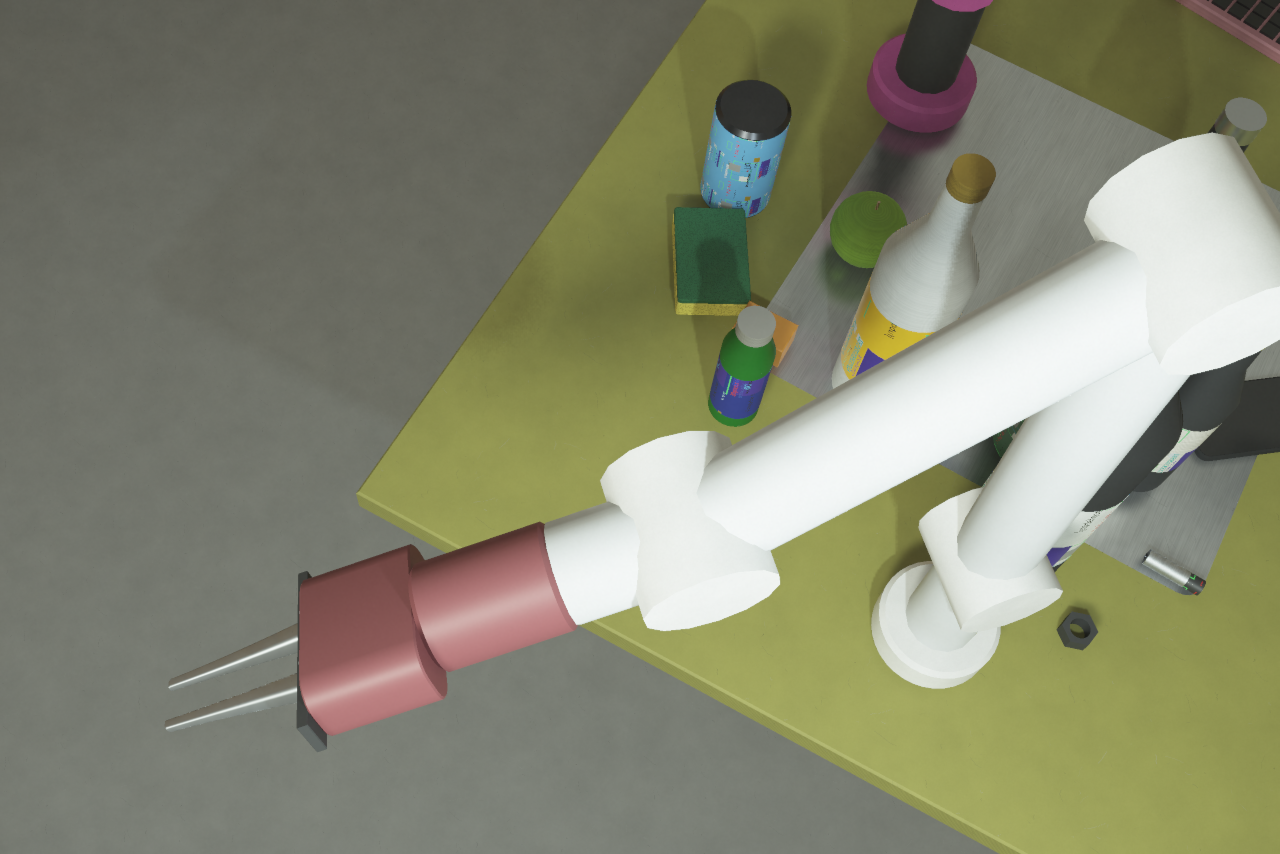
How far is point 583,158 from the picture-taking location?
2.428 m

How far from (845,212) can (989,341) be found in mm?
609

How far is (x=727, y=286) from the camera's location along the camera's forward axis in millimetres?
1205

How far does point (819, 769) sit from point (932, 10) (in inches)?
44.81

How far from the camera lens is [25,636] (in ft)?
6.467

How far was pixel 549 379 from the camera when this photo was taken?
1180 millimetres

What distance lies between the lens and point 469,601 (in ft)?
2.277

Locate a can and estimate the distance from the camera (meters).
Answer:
[745, 146], 1.173 meters

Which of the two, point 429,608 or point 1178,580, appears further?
point 1178,580

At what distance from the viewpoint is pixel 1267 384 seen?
122.1 centimetres

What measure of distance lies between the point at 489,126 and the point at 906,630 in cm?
161.6

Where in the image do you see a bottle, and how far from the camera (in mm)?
(743,368), 1086 mm

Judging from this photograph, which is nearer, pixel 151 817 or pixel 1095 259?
pixel 1095 259

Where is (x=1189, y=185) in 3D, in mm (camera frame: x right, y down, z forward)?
(235, -103, 589)

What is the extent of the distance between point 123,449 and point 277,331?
30.3 cm

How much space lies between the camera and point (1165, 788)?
1058mm

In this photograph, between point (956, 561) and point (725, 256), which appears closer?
point (956, 561)

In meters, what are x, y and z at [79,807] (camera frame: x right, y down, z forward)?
(-0.763, 0.518, 1.871)

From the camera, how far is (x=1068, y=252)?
128.1cm
